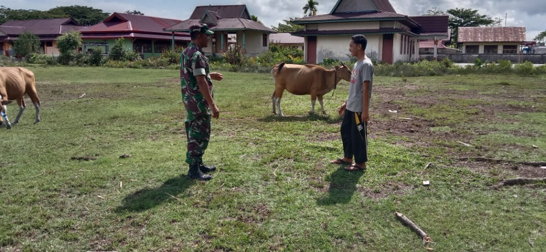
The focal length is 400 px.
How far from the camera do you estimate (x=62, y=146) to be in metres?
7.27

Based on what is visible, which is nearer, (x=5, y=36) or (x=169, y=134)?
(x=169, y=134)

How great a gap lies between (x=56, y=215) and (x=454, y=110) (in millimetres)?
9781

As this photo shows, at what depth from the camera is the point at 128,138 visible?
26.0 ft

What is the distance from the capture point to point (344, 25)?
33.1 meters

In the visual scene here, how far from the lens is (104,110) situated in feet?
36.7

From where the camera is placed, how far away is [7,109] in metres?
11.4

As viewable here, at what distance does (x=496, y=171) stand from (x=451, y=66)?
74.6ft

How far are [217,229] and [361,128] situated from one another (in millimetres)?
2463

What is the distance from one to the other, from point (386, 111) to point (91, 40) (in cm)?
4328

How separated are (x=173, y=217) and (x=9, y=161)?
365 cm

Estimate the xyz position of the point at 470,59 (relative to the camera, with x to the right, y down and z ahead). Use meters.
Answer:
(17.97, -6.09, 36.75)

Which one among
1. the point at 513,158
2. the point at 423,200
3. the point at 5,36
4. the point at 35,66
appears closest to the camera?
the point at 423,200

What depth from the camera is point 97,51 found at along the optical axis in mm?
35781

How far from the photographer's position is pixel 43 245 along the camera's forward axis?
3695 mm

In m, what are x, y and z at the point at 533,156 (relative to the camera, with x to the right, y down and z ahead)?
(4.01, 0.48, 6.21)

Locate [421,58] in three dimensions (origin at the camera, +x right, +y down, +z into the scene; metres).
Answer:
(15.01, -6.81, 40.75)

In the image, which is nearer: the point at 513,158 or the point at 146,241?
the point at 146,241

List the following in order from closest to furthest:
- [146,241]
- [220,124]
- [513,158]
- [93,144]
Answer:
[146,241], [513,158], [93,144], [220,124]

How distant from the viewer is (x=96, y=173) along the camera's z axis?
18.5 feet

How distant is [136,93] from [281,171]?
10666 mm

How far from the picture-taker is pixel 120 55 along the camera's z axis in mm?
37500

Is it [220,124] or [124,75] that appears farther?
[124,75]
